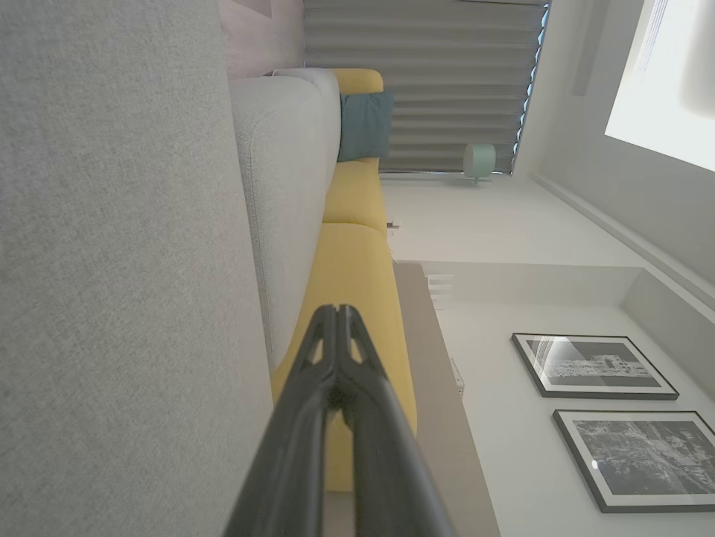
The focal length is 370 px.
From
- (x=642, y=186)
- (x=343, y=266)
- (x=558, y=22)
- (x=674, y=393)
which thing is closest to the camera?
(x=343, y=266)

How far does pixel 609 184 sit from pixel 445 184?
130.6 cm

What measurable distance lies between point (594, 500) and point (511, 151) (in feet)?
10.958

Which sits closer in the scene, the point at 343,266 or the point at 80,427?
the point at 80,427

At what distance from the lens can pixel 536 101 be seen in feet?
11.632

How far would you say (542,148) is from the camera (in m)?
3.762

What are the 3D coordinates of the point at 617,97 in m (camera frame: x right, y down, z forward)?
(1.876, -1.239, 2.723)

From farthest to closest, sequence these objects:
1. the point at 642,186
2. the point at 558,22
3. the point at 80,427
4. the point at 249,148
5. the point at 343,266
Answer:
1. the point at 558,22
2. the point at 642,186
3. the point at 343,266
4. the point at 249,148
5. the point at 80,427

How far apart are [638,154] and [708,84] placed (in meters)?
0.559

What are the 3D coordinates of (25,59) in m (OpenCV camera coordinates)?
(-0.125, -0.080, 0.126)

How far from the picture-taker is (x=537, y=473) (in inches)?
51.91

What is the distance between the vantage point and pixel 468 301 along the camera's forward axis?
7.443 feet

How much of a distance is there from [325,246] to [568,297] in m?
1.633

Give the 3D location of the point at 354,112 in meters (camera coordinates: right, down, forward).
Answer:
(-0.024, -1.103, 2.622)

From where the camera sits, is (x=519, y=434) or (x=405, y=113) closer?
(x=519, y=434)

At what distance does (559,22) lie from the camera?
324.0 cm

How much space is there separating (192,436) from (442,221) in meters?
2.602

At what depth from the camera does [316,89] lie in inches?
56.84

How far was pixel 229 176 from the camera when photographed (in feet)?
1.130

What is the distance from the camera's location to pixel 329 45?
10.764 feet

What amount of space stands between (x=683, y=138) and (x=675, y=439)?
178.5cm

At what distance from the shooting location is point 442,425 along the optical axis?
110.4 cm

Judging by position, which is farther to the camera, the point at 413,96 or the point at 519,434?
the point at 413,96
